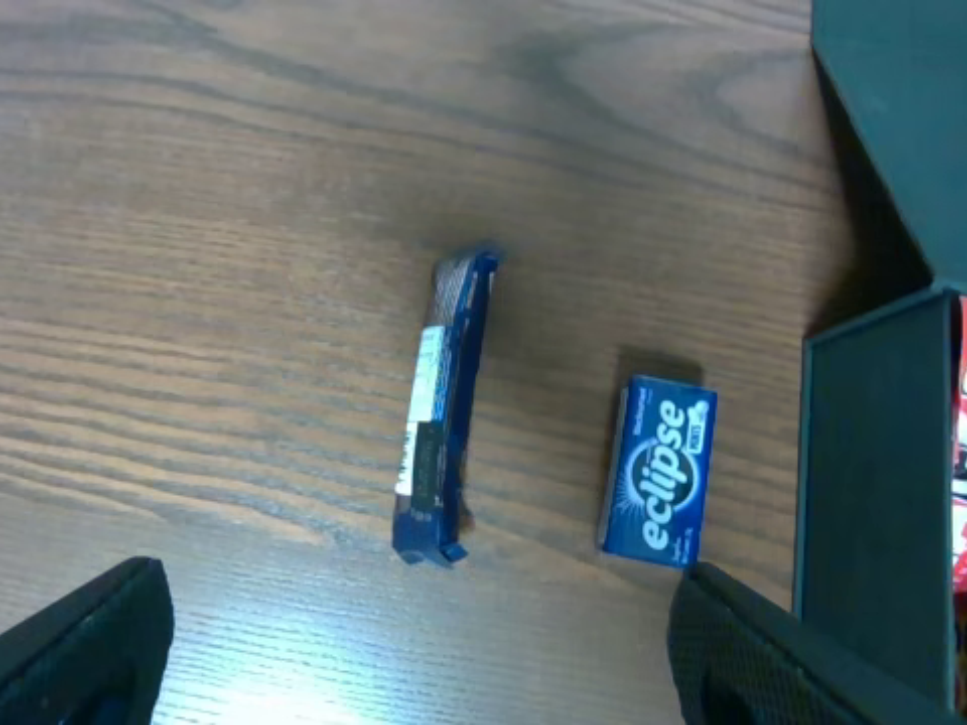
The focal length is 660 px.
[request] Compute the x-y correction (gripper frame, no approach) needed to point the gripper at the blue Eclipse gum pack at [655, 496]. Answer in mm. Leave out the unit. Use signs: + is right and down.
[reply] [+100, +97]
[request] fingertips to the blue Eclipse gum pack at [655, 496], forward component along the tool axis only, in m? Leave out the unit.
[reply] 0.149
